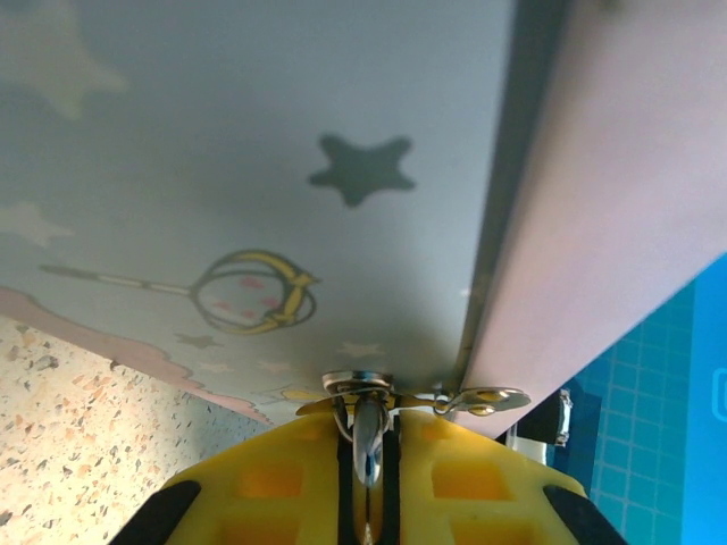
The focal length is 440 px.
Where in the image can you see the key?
(486, 400)

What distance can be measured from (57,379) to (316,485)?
0.080 m

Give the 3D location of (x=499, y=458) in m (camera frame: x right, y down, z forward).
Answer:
(0.022, 0.030, 0.071)

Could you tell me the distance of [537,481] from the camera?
0.210 ft

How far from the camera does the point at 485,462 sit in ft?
0.231

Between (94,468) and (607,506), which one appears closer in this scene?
(94,468)

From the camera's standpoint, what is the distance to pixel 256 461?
0.230 ft

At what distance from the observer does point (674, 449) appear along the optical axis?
610 mm

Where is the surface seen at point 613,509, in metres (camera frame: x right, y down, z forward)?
(0.339, 0.322, 0.592)

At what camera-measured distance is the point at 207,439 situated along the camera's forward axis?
0.590ft

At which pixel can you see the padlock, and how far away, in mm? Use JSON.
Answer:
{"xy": [364, 437], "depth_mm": 63}

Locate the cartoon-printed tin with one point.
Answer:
(284, 170)

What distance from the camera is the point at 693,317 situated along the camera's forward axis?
67.6cm

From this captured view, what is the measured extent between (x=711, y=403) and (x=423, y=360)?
29.78 inches

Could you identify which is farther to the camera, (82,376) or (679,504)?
(679,504)

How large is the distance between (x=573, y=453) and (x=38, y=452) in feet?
2.234

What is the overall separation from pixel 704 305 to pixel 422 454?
0.802m

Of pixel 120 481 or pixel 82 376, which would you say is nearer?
pixel 82 376

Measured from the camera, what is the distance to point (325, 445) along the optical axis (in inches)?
2.93

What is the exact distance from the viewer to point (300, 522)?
0.056 m
